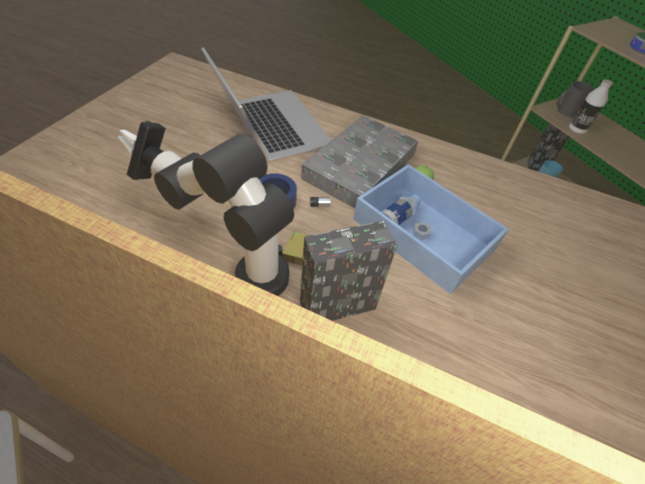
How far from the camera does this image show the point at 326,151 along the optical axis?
1.14 metres

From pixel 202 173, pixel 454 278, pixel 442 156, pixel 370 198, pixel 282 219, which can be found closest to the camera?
pixel 202 173

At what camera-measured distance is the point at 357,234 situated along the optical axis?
728 millimetres

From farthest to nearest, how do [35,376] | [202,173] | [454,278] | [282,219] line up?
[35,376], [454,278], [282,219], [202,173]

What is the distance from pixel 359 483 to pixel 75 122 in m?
1.23

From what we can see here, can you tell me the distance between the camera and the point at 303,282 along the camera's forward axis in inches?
31.49

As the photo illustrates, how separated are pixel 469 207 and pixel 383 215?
0.730 ft

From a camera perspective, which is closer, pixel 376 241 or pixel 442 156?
pixel 376 241

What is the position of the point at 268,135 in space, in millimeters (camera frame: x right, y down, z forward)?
(-162, -317, 1229)

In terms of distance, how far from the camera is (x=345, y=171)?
108.8 centimetres

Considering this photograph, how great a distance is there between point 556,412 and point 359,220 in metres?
0.57

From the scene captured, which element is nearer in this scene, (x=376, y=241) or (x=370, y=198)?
(x=376, y=241)

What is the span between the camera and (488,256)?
1001mm

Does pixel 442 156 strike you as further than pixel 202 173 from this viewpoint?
Yes

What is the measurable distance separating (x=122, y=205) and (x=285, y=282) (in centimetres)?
47.3

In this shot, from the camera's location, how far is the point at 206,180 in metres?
0.70

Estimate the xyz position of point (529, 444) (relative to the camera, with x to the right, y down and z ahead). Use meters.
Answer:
(0.141, 0.138, 0.282)

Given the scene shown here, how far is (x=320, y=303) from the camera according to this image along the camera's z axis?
0.79 metres

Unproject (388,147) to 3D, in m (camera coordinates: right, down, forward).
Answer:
(0.186, -0.268, 1.170)

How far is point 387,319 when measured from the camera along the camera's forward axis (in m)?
0.87

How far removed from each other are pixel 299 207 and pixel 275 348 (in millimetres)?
728

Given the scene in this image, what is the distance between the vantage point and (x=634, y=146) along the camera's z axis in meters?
1.46

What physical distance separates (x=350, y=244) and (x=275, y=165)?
1.747 ft
